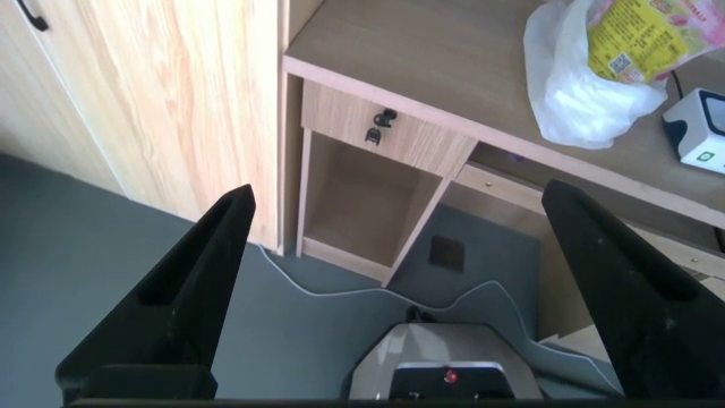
Operator: Find the depth of the drawer at (385,125). Tell me briefly.
Robot: Estimated at 54.7 centimeters.
